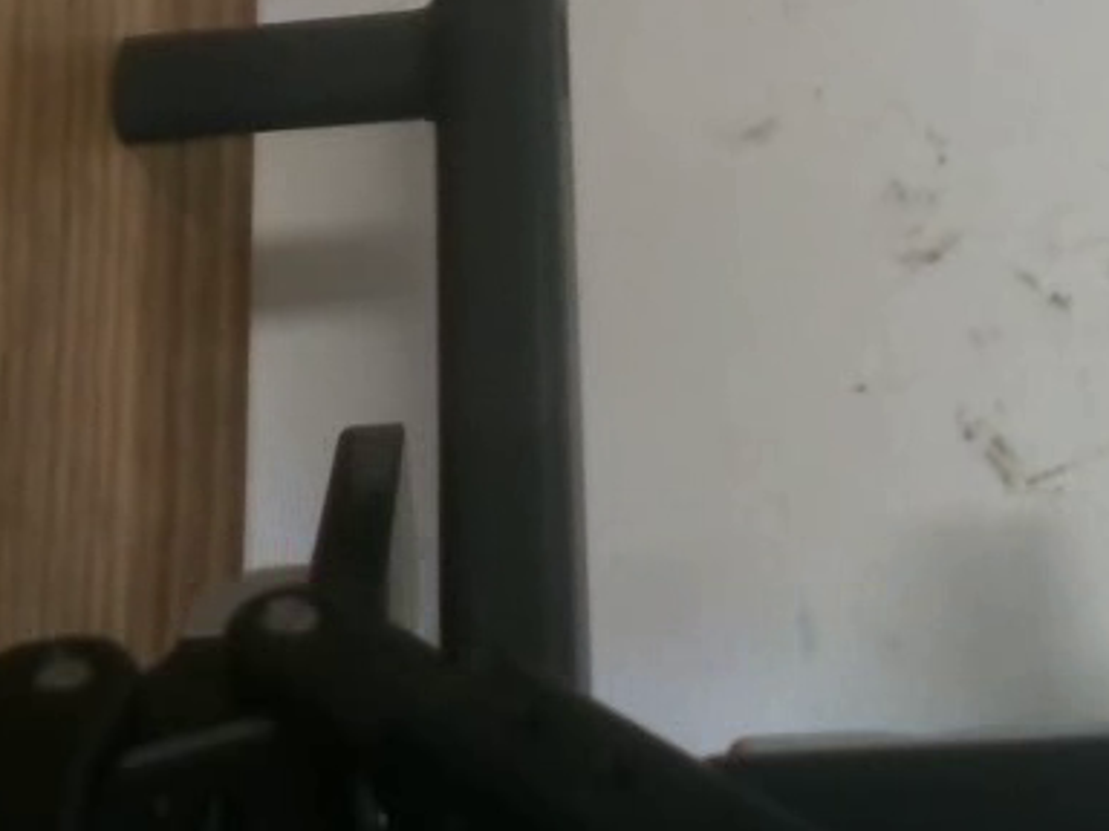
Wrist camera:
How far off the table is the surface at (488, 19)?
Its height is 6.8 cm.

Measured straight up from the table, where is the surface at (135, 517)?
Its height is 5.5 cm.

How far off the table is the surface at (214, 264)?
It's 3.0 cm up.

